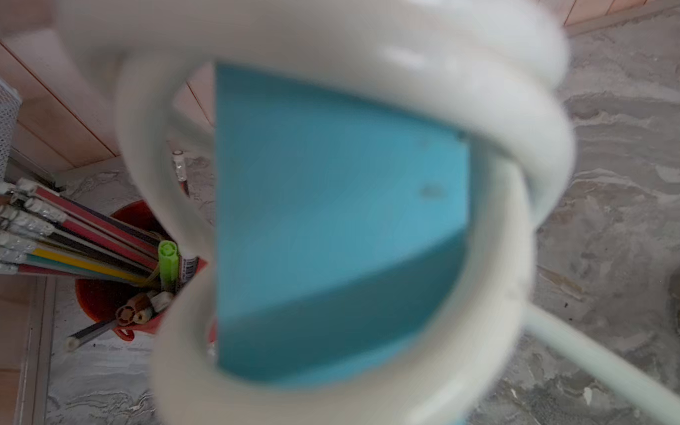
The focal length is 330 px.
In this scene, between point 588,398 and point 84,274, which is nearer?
point 84,274

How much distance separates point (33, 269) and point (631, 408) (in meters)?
0.451

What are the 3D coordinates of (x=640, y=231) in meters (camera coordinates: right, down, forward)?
(0.307, 0.018, 0.344)

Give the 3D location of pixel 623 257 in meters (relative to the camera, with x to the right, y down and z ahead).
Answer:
(0.281, 0.041, 0.335)

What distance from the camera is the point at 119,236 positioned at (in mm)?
223

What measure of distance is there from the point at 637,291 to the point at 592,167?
130 millimetres

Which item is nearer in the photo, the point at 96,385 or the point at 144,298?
the point at 144,298

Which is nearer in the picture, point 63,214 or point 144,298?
point 63,214

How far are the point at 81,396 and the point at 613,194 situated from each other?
1.864ft

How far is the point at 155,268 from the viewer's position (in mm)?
240

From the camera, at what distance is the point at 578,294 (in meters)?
0.323

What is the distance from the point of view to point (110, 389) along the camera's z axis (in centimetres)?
31.3

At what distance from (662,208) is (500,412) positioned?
26.6 cm

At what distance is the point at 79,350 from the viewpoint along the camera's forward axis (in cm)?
32.9

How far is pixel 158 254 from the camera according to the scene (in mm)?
242

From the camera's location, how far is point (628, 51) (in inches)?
17.39

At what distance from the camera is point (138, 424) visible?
11.84 inches
